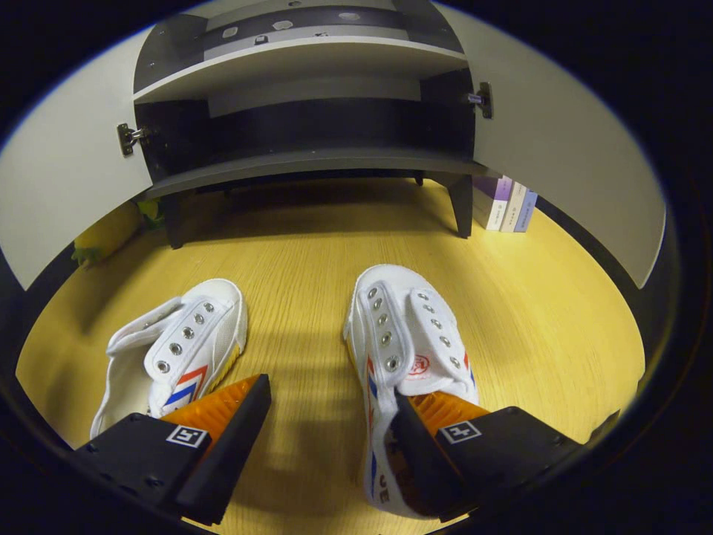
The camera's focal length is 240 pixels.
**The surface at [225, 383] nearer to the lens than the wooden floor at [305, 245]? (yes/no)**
yes

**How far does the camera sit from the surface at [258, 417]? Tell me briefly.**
The surface at [258, 417] is at a depth of 0.106 meters.

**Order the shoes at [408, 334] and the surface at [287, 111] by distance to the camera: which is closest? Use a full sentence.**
Between the shoes at [408, 334] and the surface at [287, 111], the one that comes first in depth is the shoes at [408, 334].

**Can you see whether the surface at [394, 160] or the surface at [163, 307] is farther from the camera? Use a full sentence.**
Checking the surface at [394, 160] against the surface at [163, 307], the farther from the camera turns out to be the surface at [394, 160].

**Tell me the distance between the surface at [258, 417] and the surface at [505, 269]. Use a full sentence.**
The surface at [258, 417] and the surface at [505, 269] sit about 0.339 meters from each other.

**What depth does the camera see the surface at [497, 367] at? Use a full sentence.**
From the lens, the surface at [497, 367] is about 0.174 meters away.

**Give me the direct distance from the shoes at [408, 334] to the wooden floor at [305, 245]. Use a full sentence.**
The real-world distance between the shoes at [408, 334] and the wooden floor at [305, 245] is approximately 0.230 meters.

